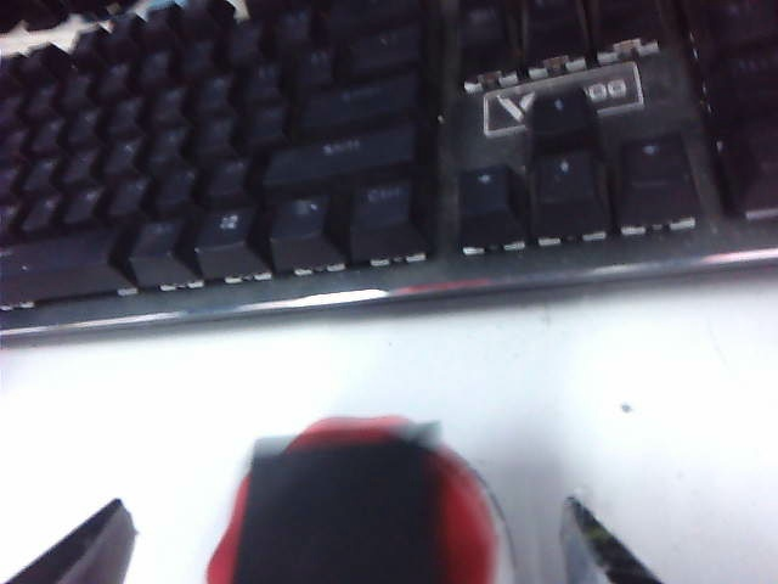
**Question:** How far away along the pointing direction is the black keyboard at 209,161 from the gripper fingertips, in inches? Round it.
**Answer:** It's 4 inches.

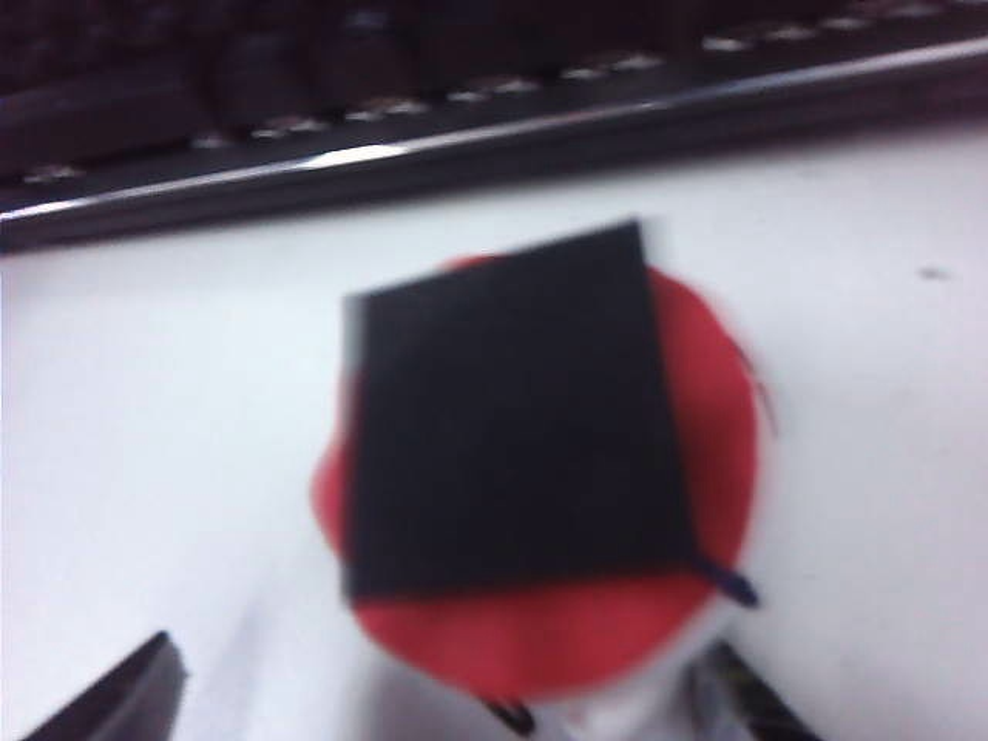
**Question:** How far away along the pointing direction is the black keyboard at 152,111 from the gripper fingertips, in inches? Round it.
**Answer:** It's 4 inches.

